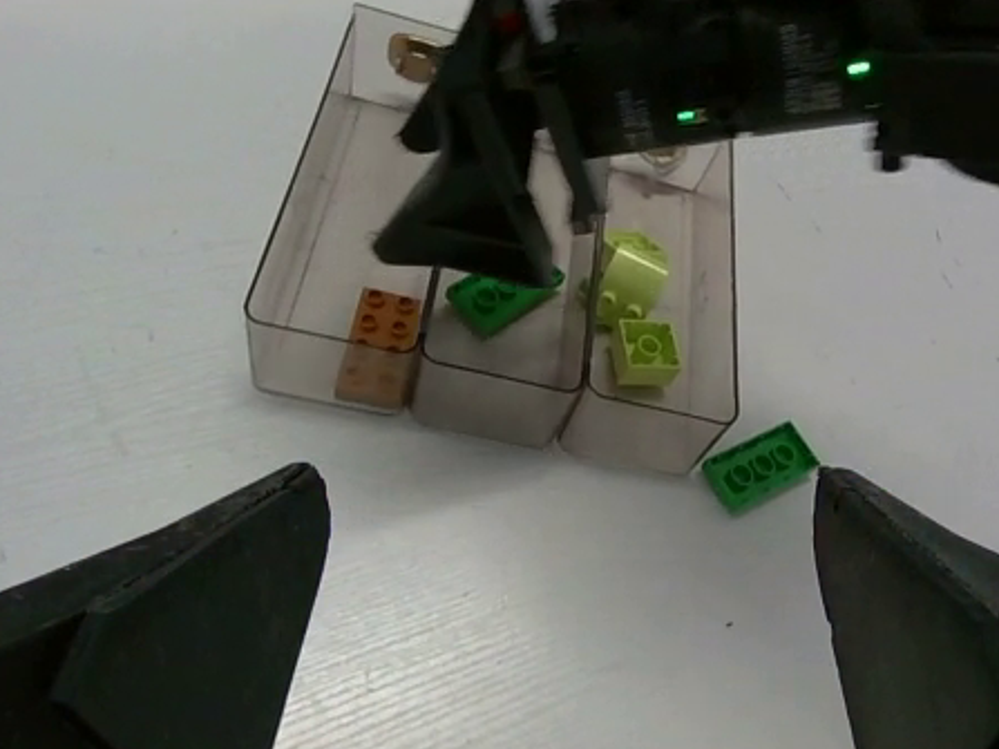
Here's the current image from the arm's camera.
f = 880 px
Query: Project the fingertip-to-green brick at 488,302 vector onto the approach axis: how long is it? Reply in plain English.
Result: Around 26.4 cm to go.
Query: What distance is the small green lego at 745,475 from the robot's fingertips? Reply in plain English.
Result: The small green lego at 745,475 is 34.5 cm away.
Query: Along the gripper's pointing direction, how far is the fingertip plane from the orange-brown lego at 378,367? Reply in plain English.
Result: 18.3 cm forward.
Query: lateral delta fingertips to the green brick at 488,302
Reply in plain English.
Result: Probably 5.7 cm left.
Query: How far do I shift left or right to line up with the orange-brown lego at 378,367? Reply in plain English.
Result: Estimate: 9.8 cm left.
